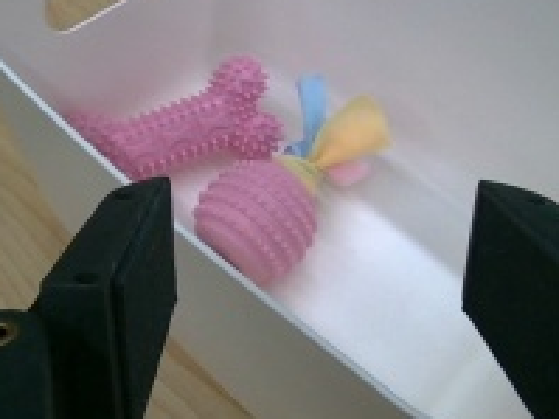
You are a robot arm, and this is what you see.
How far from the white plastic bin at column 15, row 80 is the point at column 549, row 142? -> 8.7 inches
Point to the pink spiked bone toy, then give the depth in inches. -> column 186, row 127, 12.3 inches
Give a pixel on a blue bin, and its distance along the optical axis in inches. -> The camera can't see the blue bin from here.
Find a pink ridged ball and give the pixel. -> column 259, row 217
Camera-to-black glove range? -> I can't see the black glove here.
